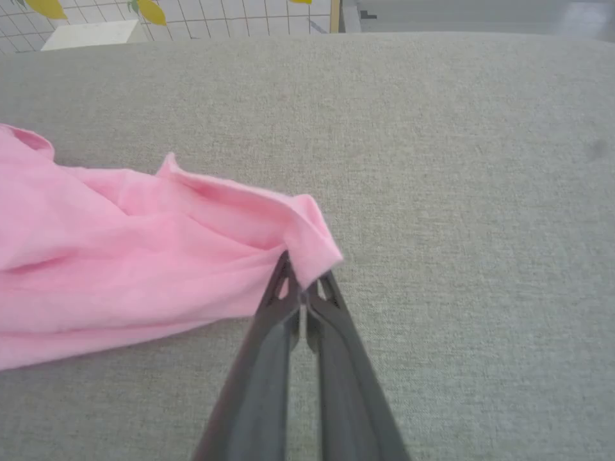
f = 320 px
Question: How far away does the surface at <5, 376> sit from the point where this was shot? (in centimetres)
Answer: From where the picture was taken, the surface at <5, 376> is about 14.7 cm away.

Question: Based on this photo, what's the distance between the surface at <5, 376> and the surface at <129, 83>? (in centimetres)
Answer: A straight line from the surface at <5, 376> to the surface at <129, 83> would be 22.9 cm long.

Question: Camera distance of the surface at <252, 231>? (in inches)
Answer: Along the camera's viewing axis, the surface at <252, 231> is 5.7 in out.

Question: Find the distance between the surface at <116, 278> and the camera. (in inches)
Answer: The distance from the camera to the surface at <116, 278> is 5.4 in.

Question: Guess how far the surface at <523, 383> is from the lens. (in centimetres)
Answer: Seen from the camera, the surface at <523, 383> lies at a depth of 14.8 cm.

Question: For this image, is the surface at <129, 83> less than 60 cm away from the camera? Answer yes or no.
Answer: yes

